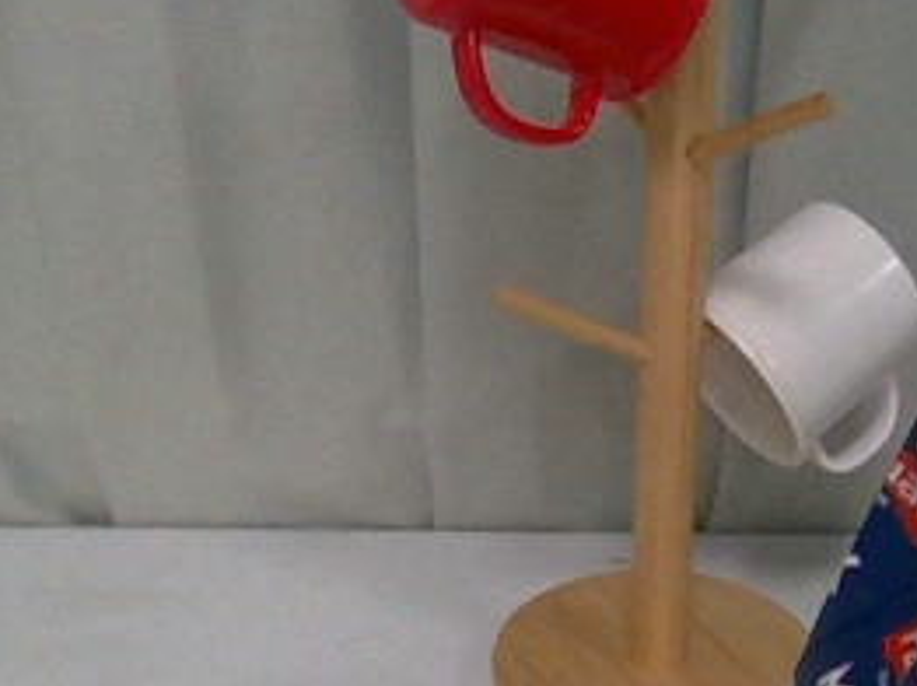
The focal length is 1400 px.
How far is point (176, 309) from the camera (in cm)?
55.2
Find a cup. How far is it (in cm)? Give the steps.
Pixel: (817, 313)
Edges: (772, 461), (844, 213)
Size in the image = √((844 − 772)² + (461 − 213)²) = 258 px
True size ≈ 9.0 cm
Depth = focal length × true size ÷ size in the image = 1400 × 9.0 ÷ 258 = 48.8 cm
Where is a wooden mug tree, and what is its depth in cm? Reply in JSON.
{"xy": [645, 677], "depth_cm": 52.1}
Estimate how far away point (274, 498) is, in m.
0.620
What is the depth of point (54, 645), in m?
0.555
